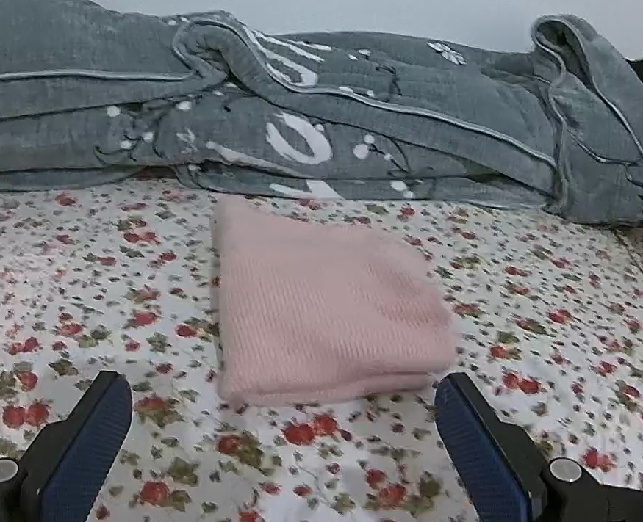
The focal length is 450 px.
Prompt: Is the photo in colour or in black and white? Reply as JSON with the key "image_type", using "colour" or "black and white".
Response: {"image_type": "colour"}

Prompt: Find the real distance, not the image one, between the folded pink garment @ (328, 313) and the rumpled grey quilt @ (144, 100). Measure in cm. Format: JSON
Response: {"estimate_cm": 42.9}

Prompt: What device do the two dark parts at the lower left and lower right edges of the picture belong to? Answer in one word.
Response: gripper

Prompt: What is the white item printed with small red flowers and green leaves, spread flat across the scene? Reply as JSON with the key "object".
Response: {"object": "bedsheet"}

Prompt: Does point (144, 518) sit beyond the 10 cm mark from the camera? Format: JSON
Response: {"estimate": true}

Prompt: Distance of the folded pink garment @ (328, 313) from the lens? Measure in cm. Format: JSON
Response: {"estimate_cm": 36.7}

